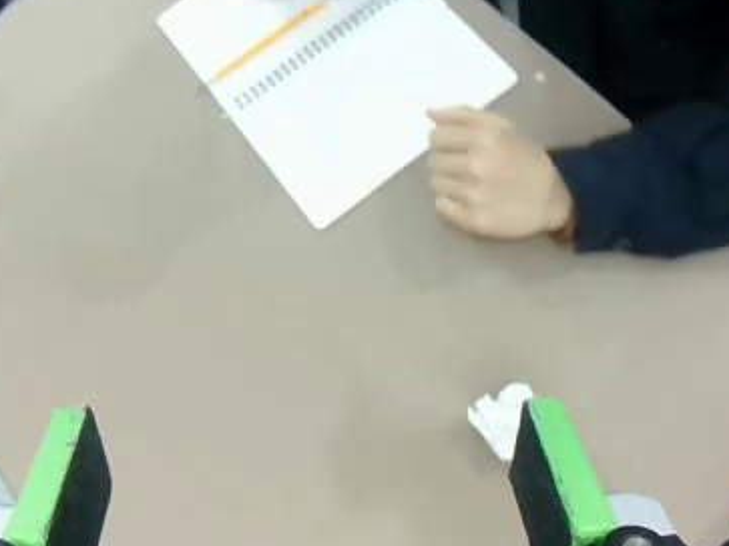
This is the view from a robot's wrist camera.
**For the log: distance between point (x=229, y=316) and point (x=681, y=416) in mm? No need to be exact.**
355mm.

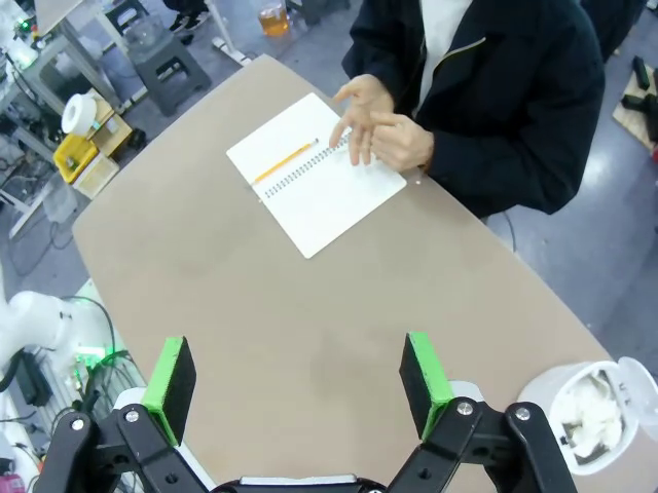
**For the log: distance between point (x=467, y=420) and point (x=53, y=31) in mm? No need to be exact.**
2321mm.

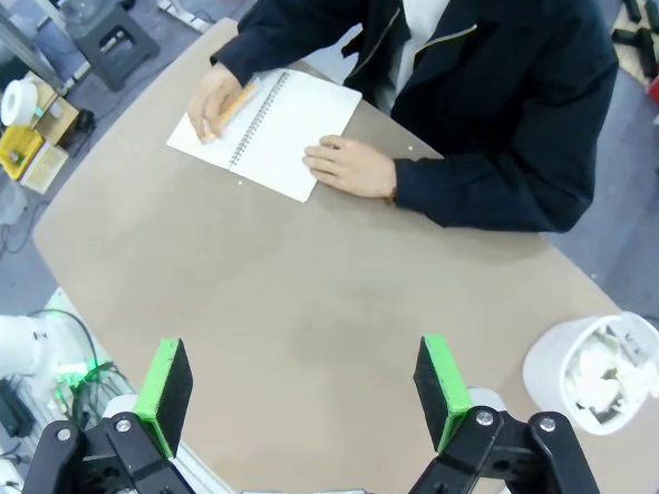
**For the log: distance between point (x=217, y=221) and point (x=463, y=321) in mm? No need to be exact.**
396mm.

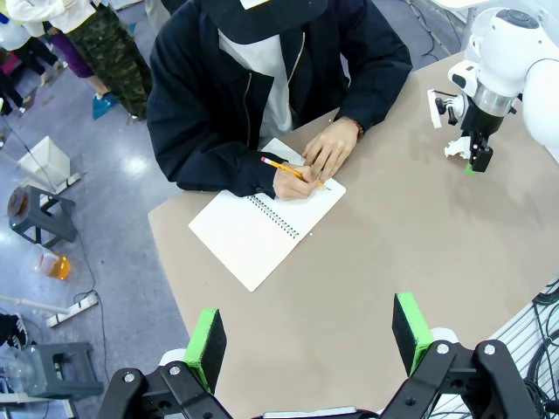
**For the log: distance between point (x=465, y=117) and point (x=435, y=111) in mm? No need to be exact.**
56mm.

